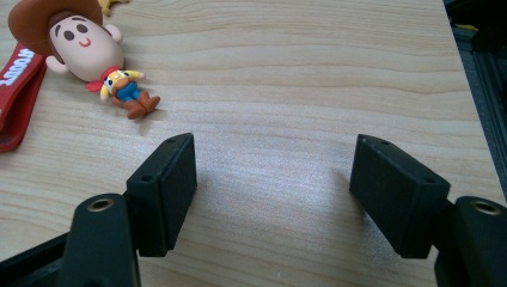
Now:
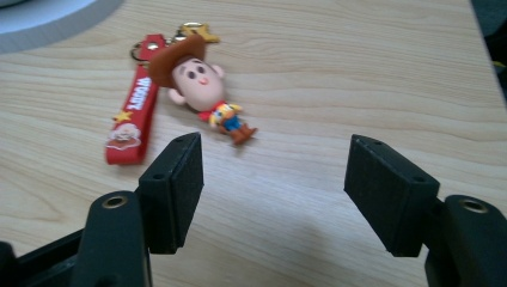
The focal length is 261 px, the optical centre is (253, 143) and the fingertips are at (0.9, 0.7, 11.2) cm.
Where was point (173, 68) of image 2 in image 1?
[49, 29]
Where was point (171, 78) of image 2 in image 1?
[49, 42]
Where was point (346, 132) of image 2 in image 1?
[272, 94]
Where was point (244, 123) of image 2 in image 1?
[144, 92]
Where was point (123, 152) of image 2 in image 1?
out of view
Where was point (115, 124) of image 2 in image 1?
out of view
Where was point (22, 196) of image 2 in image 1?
out of view
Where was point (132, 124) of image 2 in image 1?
out of view
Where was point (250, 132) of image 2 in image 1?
[151, 101]
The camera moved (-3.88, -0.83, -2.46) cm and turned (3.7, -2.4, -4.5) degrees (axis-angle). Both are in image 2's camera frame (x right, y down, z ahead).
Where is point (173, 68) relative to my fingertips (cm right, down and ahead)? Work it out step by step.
In image 1: (49, 29)
Lens distortion: small
With the camera's turn undone = (49, 29) rotated by (-3.7, 2.4, 4.5) degrees = (79, 37)
Disparity in x = 79 − 173 = -94 px
Pixels from centre = 79 − 253 = -174 px
Depth = (focal length × move right − pixels from centre × move ahead) / disparity = (261 × (-3.88) − (-174) × (-2.46)) / (-94) = (-1012.68 − 428.04) / (-94) = -1440.72 / (-94) = 15.3 cm
Right of the camera = (x − centre x) × depth / focal length = (173 − 253) × 15.3 / 261 = -4.7 cm
Down from the camera = (y − centre y) × depth / focal length = (68 − 143) × 15.3 / 261 = -4.4 cm
Offset = (right, down, depth) − fingertips = (-4.7, -4.4, 15.3) − (0.9, 0.7, 11.2) = (-5.6, -5.1, 4.1) cm
Between the fingers? no
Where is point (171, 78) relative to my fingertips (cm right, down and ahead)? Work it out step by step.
In image 1: (49, 42)
Lens distortion: small
With the camera's turn undone = (49, 42) rotated by (-3.7, 2.4, 4.5) degrees = (78, 49)
Disparity in x = 78 − 171 = -93 px
Pixels from centre = 78 − 253 = -175 px
Depth = (focal length × move right − pixels from centre × move ahead) / disparity = (261 × (-3.88) − (-175) × (-2.46)) / (-93) = (-1012.68 − 430.5) / (-93) = -1443.18 / (-93) = 15.5 cm
Right of the camera = (x − centre x) × depth / focal length = (171 − 253) × 15.5 / 261 = -4.9 cm
Down from the camera = (y − centre y) × depth / focal length = (78 − 143) × 15.5 / 261 = -3.9 cm
Offset = (right, down, depth) − fingertips = (-4.9, -3.9, 15.5) − (0.9, 0.7, 11.2) = (-5.8, -4.6, 4.3) cm
Between the fingers? no
